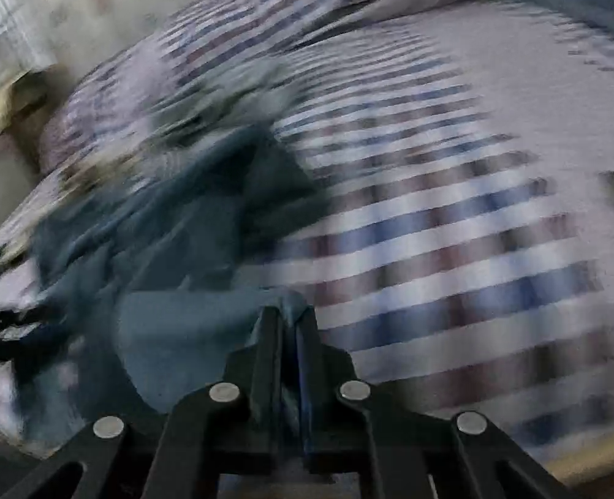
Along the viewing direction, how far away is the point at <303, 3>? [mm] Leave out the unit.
830
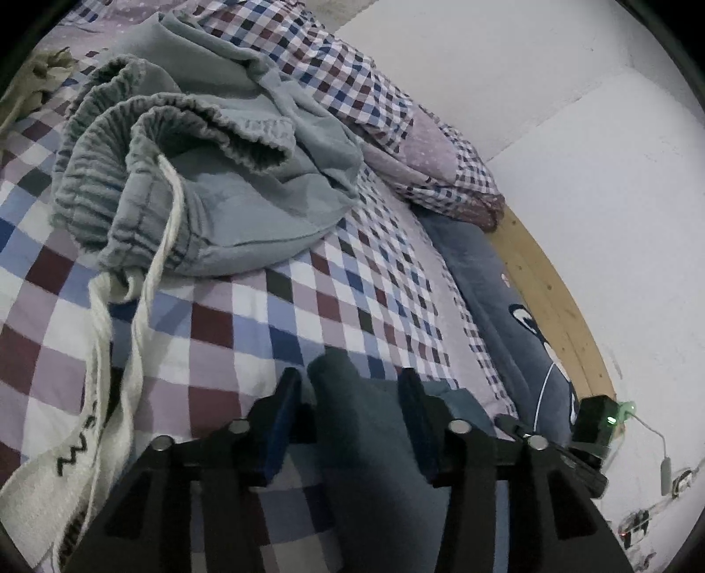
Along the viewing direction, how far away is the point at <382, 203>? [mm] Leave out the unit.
581
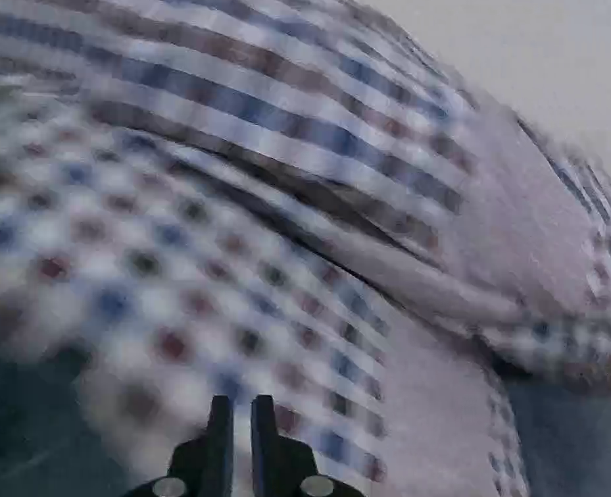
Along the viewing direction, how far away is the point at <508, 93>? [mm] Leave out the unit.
760
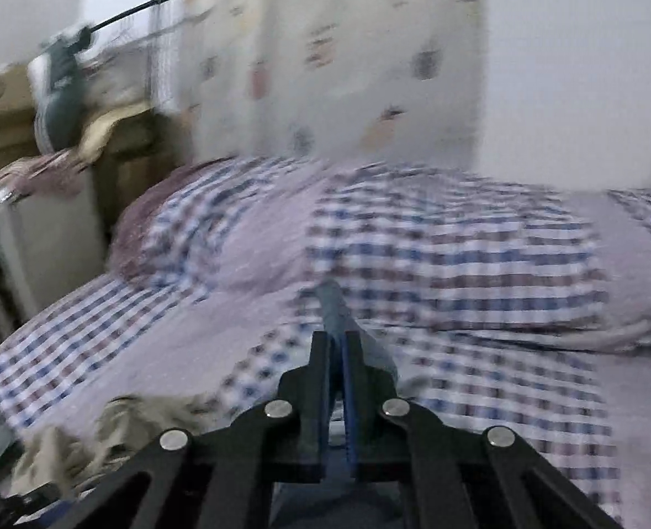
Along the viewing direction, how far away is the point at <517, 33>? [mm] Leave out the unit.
728
